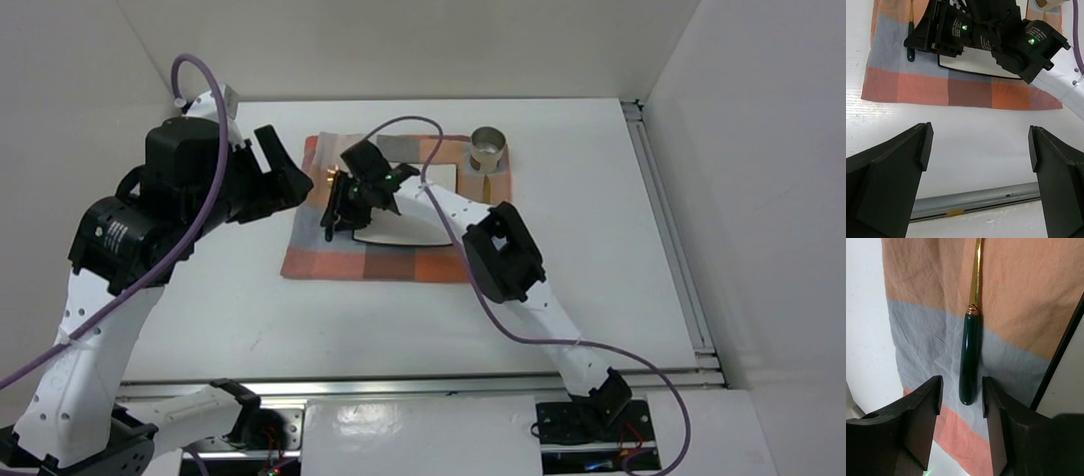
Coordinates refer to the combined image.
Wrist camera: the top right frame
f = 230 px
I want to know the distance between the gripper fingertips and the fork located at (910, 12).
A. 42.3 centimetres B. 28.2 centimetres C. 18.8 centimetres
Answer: A. 42.3 centimetres
